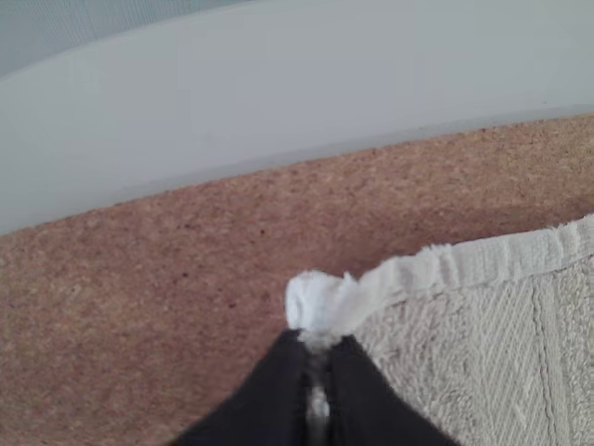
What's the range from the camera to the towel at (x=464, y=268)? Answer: About 13.0 centimetres.
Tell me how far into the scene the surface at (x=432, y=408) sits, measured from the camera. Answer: About 12.5 centimetres.
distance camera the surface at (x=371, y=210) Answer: About 11.6 centimetres.
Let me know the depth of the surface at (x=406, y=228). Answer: About 11.6 centimetres.
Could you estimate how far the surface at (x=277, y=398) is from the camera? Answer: About 7.8 centimetres.
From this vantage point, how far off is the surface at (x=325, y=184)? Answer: About 11.6 centimetres.
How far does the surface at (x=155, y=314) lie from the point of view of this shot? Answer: About 10.6 centimetres.
